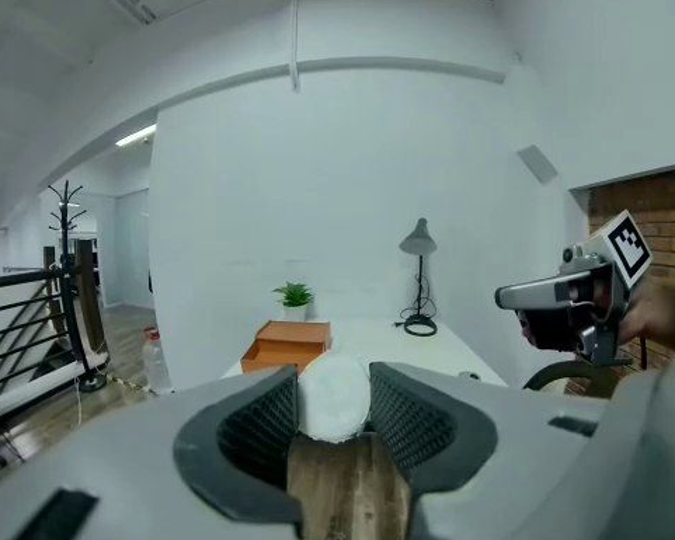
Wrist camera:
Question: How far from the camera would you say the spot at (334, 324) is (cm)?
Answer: Close to 98.7 cm.

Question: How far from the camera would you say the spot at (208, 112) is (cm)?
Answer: Close to 98.3 cm.

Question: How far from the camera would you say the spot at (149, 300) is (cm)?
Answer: Close to 334.1 cm.

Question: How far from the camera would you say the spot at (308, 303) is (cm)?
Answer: Close to 99.0 cm.

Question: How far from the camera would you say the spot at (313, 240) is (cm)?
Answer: Close to 103.7 cm.

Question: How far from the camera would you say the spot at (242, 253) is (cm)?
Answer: Close to 107.3 cm.

